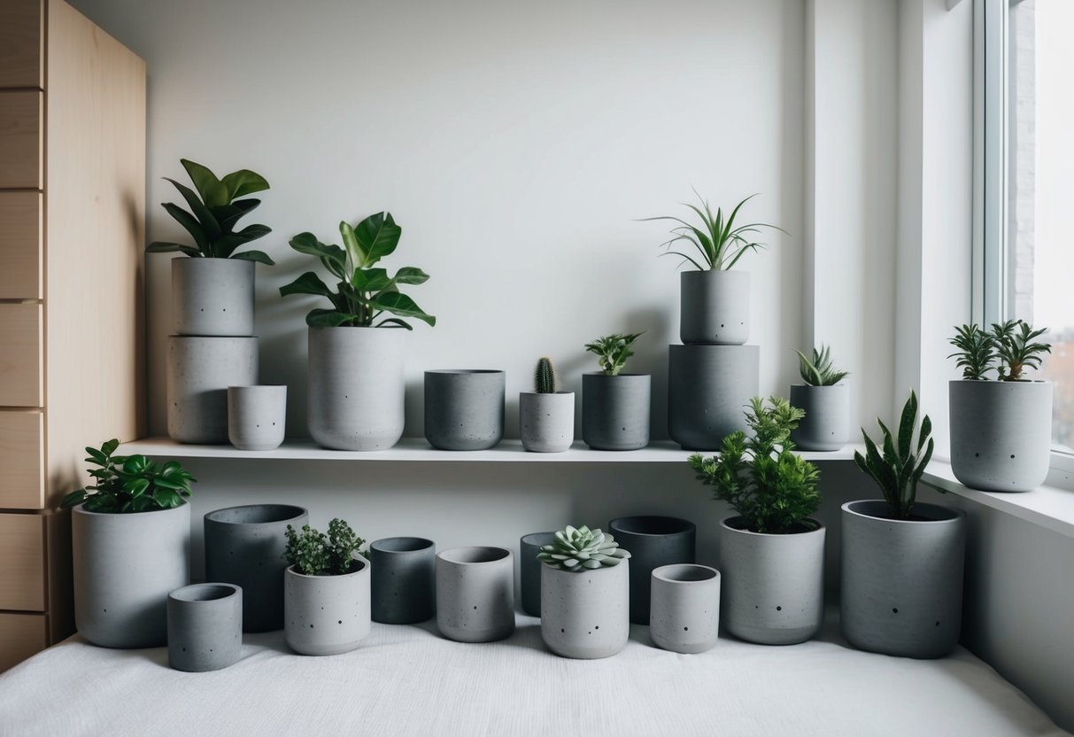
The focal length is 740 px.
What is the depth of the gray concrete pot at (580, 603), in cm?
143.8
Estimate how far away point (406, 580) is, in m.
1.64
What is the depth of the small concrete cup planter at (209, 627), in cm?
138.4
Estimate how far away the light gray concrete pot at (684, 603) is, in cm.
146.4
